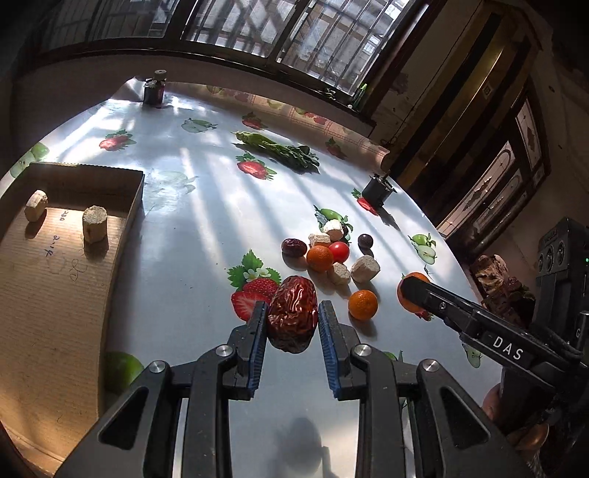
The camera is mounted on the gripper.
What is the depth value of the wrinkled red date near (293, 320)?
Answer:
Roughly 10.4 centimetres.
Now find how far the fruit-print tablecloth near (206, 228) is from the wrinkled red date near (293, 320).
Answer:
Roughly 18.0 centimetres.
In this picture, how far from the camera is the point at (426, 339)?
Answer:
Roughly 27.8 centimetres.
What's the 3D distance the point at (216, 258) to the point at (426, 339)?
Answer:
Roughly 31.2 centimetres.
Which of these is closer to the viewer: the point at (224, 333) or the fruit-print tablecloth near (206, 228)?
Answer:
The point at (224, 333).
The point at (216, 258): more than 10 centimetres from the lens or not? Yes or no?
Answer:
Yes.
